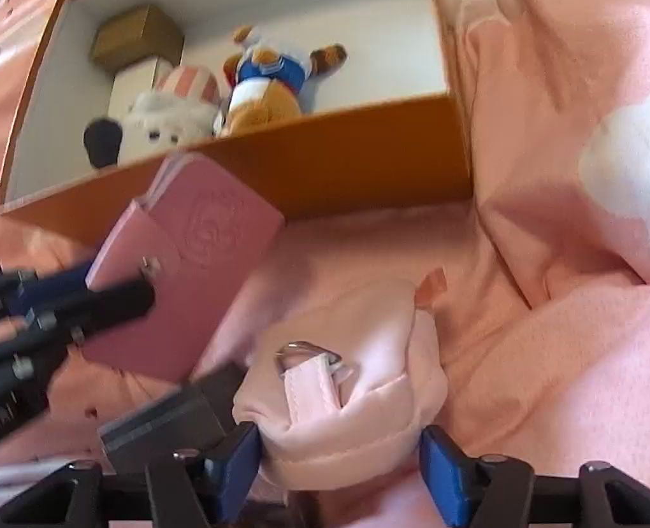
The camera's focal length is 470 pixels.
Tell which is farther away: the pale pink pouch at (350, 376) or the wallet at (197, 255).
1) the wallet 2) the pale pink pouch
1) the wallet
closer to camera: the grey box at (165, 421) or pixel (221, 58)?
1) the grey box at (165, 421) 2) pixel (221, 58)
1) the grey box at (165, 421)
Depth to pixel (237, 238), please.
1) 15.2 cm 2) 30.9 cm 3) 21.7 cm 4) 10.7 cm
3) 21.7 cm
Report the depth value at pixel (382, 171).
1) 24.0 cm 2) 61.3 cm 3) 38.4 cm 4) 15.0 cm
1) 24.0 cm
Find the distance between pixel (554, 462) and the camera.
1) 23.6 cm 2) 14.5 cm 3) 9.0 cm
2) 14.5 cm
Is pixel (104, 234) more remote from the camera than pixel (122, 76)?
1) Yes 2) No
2) No
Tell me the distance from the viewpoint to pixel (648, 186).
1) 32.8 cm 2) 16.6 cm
2) 16.6 cm
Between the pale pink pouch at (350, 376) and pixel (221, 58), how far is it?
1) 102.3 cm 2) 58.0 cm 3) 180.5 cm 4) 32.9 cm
4) 32.9 cm
